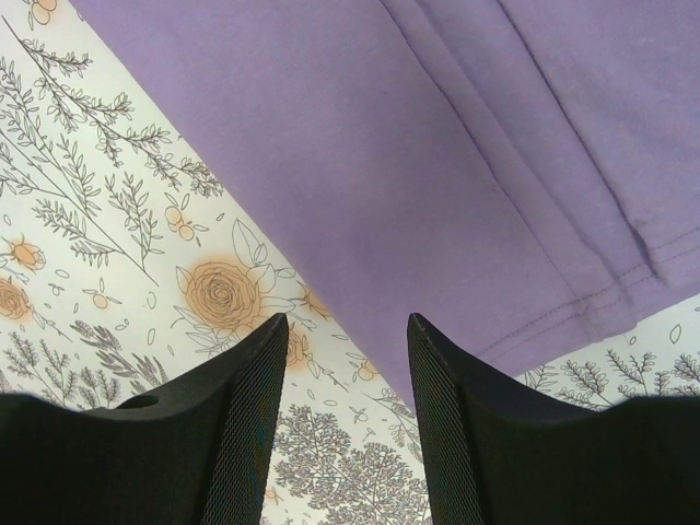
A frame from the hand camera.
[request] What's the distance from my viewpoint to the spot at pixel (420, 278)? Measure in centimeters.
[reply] 20.5 cm.
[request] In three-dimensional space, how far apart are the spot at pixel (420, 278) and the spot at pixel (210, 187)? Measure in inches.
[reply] 4.3 in.
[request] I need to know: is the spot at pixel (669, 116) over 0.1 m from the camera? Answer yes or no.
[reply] Yes.
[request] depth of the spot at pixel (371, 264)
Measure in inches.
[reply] 8.1 in.
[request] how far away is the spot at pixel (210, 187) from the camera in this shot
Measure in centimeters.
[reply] 20.6 cm.
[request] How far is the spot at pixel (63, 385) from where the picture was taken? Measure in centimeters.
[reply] 27.8 cm.
